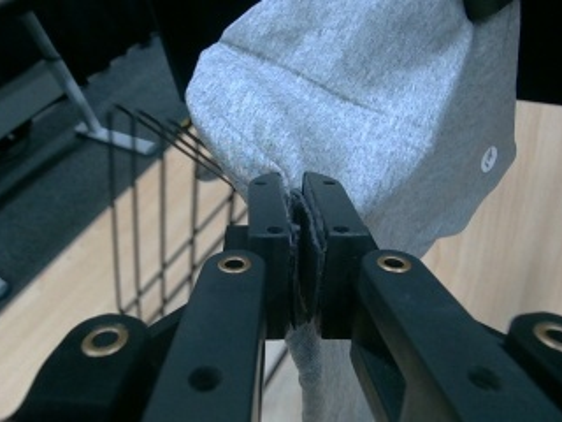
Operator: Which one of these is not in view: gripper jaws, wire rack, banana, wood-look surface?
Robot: Banana
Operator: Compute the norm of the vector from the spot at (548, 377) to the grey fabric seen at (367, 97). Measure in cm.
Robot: About 13.6 cm
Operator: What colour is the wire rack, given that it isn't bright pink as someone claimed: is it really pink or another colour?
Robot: Black
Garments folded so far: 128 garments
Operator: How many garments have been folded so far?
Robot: 128 garments
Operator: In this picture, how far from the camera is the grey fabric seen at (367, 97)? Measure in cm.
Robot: About 16.7 cm
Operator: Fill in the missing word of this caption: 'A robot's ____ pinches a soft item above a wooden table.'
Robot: Gripper
